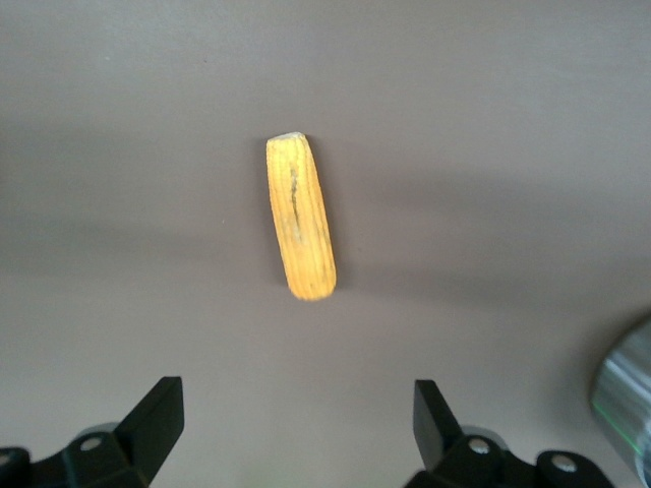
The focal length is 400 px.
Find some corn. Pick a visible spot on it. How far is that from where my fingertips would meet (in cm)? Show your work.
Where the fingertips would meet: at (302, 388), depth: about 16.4 cm
Corn: at (295, 190), depth: about 33.8 cm
Ahead = object depth - fingertip depth = 33.8 - 16.4 = 17.4 cm
Right of the fingertips: about -1.7 cm
Down from the fingertips: about -10.7 cm
Total distance = sqrt(ahead^2 + right^2 + down^2) = sqrt(17.4^2 + (-1.7)^2 + (-10.7)^2) = 20.5 cm
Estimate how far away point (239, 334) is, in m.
0.44
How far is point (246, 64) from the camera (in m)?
0.34
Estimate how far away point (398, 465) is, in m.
0.51
